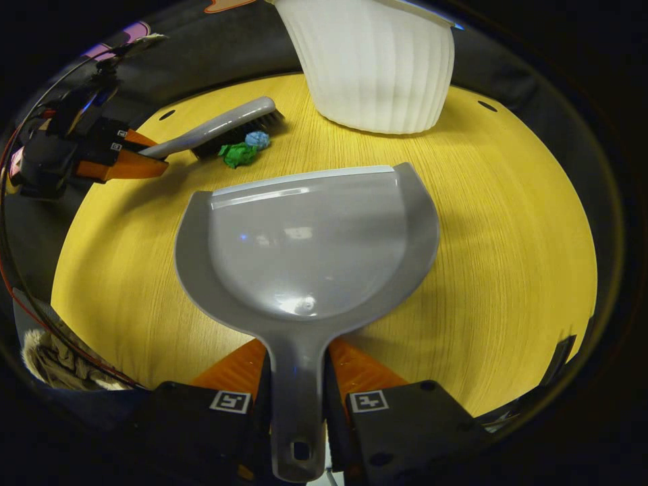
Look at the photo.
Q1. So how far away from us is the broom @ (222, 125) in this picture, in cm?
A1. 19.8 centimetres

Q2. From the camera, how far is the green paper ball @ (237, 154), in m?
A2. 0.219 metres

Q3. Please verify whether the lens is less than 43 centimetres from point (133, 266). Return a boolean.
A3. True

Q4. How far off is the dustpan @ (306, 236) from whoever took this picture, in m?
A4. 0.183 metres

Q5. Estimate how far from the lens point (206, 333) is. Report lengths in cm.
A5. 15.3 centimetres

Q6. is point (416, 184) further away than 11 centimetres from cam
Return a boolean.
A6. True

